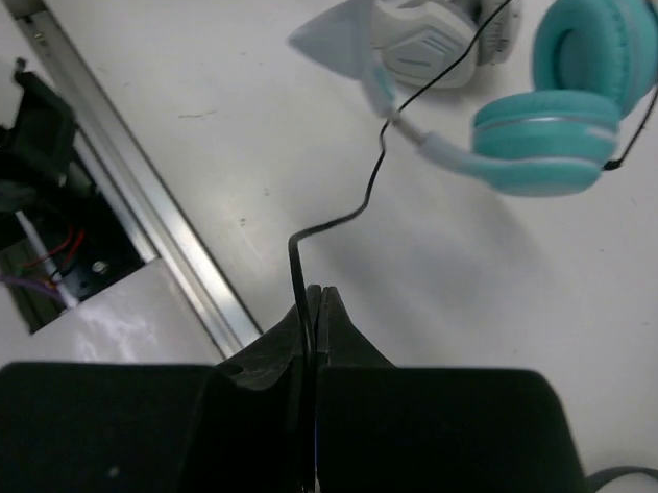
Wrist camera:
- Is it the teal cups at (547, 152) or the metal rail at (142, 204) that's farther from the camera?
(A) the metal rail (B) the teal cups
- (A)
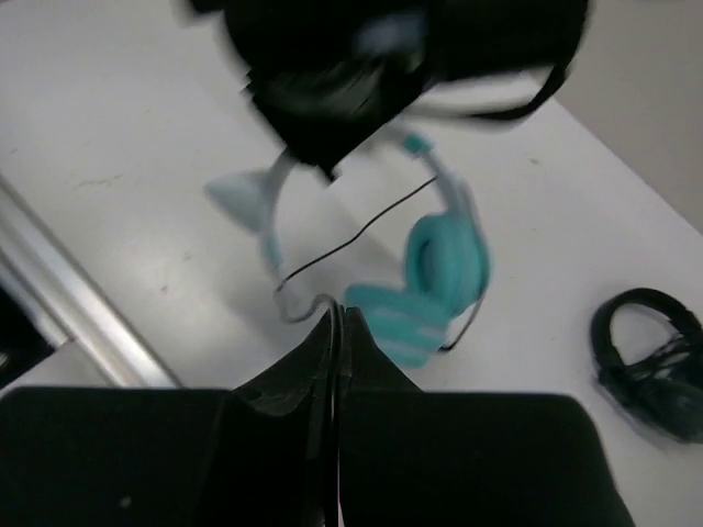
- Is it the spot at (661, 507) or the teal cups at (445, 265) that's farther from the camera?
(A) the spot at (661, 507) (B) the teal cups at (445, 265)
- (A)
